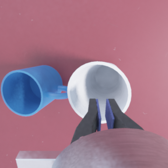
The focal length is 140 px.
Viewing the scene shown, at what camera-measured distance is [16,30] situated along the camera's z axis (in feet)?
0.938

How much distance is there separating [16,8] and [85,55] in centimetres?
16.3

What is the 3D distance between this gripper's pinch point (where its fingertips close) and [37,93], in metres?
0.201

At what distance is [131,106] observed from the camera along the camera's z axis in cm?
26.3

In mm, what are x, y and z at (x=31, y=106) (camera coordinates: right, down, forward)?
(-96, 42, 261)

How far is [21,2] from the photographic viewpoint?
270 millimetres

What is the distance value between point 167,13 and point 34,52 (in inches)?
9.50

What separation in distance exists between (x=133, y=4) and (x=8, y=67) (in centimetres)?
27.3

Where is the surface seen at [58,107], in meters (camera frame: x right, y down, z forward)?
(-0.053, 0.049, 0.301)

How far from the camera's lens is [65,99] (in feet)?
0.962

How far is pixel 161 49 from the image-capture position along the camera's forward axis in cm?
23.0

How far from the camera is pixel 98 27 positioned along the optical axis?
0.809 feet

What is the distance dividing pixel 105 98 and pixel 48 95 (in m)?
0.090

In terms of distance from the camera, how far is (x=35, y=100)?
11.27 inches

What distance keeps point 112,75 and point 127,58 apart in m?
0.037

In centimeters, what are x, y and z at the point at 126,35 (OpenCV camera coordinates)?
(7.2, -8.2, 23.8)

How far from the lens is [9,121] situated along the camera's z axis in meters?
0.344

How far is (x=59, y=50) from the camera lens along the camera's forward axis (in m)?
0.273

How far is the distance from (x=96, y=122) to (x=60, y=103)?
0.649 feet
